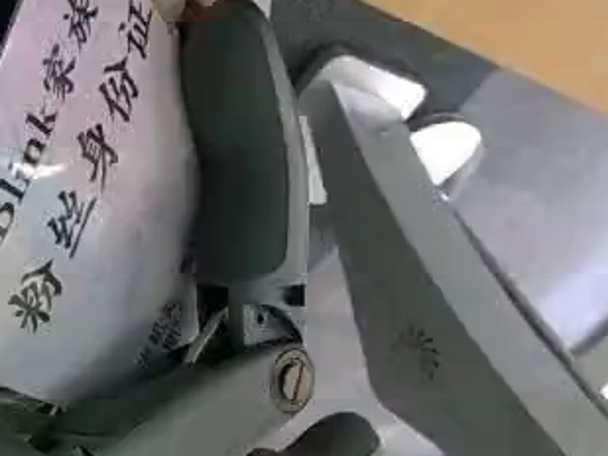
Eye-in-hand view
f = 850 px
The surface at 343,140 and the surface at 563,132 differ in depth, and the closer of them is the surface at 343,140.
The surface at 408,323 lies at roughly 4.4 ft from the camera.
The depth offset of the surface at 500,390 relative to the surface at 553,65 is 2.5 ft.
The distance from the surface at 343,140 to the surface at 553,65 is 3.4 ft.
The distance of the surface at 563,132 from the surface at 494,396 is about 3.6 ft.
